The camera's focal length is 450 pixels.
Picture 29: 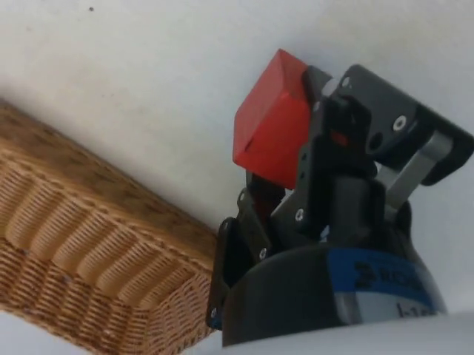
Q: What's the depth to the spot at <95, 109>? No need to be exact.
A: 346 millimeters
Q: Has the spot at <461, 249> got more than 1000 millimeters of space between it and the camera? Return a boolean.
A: false
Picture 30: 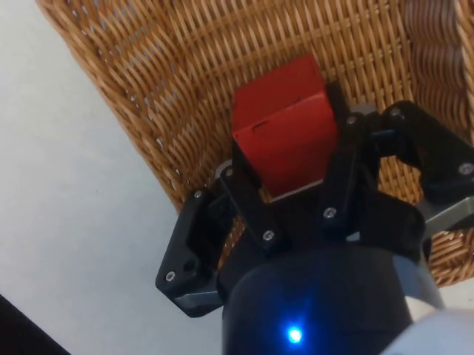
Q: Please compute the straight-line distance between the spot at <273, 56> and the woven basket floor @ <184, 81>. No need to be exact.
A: 56 millimeters
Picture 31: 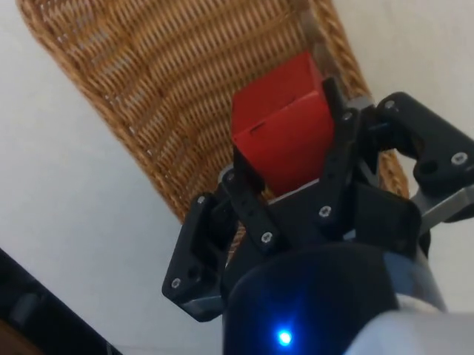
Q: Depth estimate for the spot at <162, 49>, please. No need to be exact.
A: 354 millimeters
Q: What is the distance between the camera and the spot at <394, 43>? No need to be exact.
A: 345 millimeters
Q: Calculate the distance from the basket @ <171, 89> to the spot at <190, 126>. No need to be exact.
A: 39 millimeters
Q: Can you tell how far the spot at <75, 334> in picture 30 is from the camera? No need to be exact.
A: 526 millimeters
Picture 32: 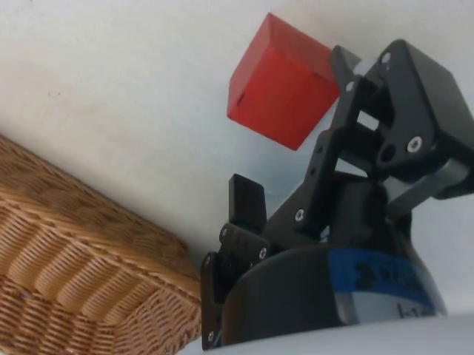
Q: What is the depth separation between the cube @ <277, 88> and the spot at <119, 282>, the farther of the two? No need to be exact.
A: 160 millimeters
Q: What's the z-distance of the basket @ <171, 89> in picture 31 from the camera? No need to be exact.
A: 377 millimeters
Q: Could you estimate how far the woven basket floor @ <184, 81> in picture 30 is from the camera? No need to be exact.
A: 279 millimeters
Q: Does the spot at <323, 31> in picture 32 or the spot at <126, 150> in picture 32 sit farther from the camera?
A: the spot at <126, 150> in picture 32
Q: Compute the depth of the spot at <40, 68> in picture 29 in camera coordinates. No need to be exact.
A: 326 millimeters
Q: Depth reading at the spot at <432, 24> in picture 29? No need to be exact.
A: 293 millimeters
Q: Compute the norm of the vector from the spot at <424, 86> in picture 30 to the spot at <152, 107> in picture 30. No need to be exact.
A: 157 millimeters
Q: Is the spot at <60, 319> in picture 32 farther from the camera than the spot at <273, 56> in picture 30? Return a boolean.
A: true
